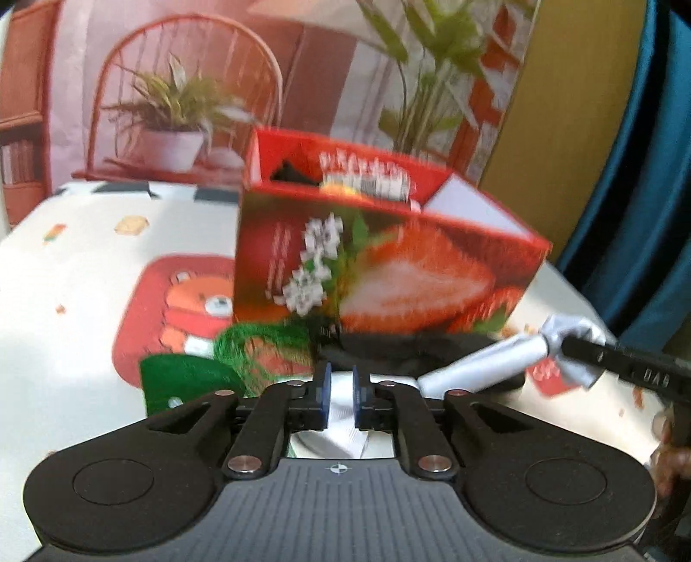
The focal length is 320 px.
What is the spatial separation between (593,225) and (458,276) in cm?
63.9

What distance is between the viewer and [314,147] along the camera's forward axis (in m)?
0.41

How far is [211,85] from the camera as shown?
0.52 meters

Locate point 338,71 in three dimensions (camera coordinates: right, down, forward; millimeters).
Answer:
(3, -462, 573)

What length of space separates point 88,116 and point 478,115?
915mm

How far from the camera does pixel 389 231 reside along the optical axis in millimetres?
238

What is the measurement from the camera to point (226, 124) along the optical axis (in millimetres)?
573

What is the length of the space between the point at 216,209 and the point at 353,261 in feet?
0.95

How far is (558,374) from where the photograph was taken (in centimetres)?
31.9

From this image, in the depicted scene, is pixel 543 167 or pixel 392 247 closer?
pixel 392 247

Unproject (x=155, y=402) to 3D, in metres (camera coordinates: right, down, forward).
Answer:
(-0.105, 0.067, 0.154)

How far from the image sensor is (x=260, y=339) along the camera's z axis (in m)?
0.26

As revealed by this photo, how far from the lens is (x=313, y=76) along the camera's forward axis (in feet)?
1.88

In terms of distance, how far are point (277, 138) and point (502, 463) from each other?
434mm

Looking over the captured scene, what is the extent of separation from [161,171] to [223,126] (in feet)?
0.55

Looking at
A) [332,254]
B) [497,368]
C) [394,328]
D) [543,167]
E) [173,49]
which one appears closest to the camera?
[497,368]

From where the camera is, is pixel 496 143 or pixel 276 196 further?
pixel 496 143

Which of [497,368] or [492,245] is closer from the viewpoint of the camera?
[497,368]

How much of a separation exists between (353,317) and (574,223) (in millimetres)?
768

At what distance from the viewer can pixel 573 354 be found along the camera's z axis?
191 millimetres

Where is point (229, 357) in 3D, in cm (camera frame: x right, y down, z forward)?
(-8.6, 5.7, 23.9)

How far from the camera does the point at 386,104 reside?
0.63 metres

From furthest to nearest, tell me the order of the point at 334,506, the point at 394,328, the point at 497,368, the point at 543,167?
1. the point at 543,167
2. the point at 394,328
3. the point at 497,368
4. the point at 334,506
